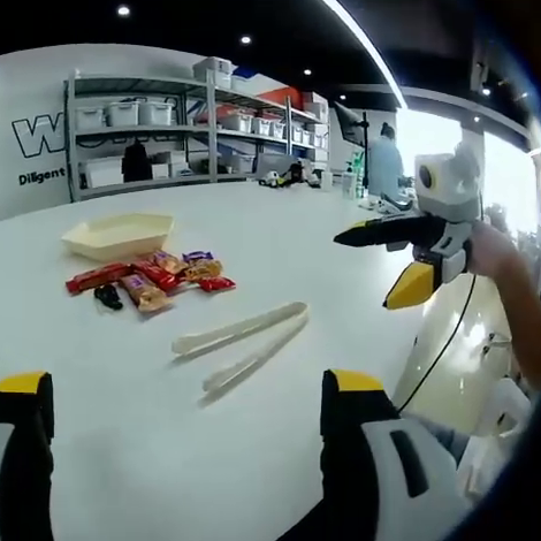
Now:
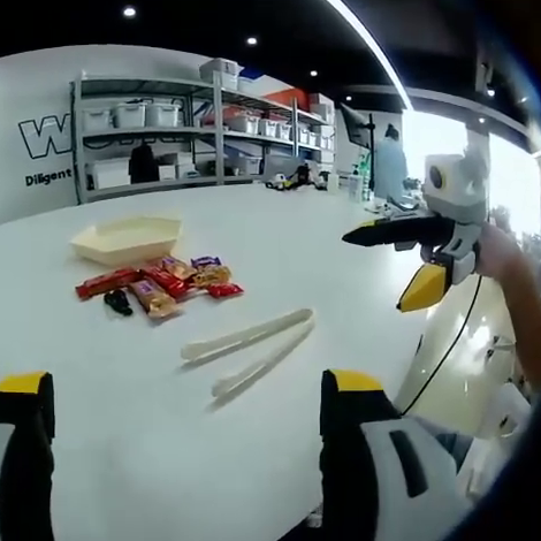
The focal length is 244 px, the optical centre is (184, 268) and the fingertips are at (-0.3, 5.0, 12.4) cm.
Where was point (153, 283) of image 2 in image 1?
[144, 277]
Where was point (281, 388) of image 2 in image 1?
[275, 382]
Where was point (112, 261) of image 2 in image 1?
[103, 257]
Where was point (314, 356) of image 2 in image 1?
[309, 349]
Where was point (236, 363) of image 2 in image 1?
[229, 356]
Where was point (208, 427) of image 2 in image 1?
[202, 423]
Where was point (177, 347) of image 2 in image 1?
[169, 340]
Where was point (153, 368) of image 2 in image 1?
[144, 363]
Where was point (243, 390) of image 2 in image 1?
[236, 385]
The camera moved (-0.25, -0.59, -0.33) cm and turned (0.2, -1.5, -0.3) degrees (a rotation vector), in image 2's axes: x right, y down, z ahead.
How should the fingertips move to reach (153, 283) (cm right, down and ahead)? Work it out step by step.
Match in image 1: (144, 277)
Lens distortion: small
Corrected for the turn = (144, 277) rotated by (-0.2, 1.5, 0.3) degrees = (150, 278)
Parallax in y = 278 − 283 = -5 px, too small to triangulate
Estimated depth ≈ 28.9 cm
Right of the camera = (x − centre x) × depth / focal length = (153 − 184) × 28.9 / 244 = -3.7 cm
Down from the camera = (y − centre y) × depth / focal length = (283 − 268) × 28.9 / 244 = 1.8 cm
Offset = (right, down, depth) − fingertips = (-3.7, 1.8, 28.9) − (-0.3, 5.0, 12.4) = (-3.4, -3.2, 16.5) cm
If I closed now, would that point be between the fingertips? no
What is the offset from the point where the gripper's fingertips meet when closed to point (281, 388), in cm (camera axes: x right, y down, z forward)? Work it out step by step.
Match in image 1: (275, 382)
Lens distortion: too large to triangulate
Estimated depth ≈ 15.8 cm
Right of the camera ≈ 7.3 cm
Down from the camera ≈ 9.1 cm
Offset = (right, down, depth) − fingertips = (7.3, 9.1, 15.8) − (-0.3, 5.0, 12.4) = (7.6, 4.1, 3.4) cm
If I closed now, would that point be between the fingertips? no
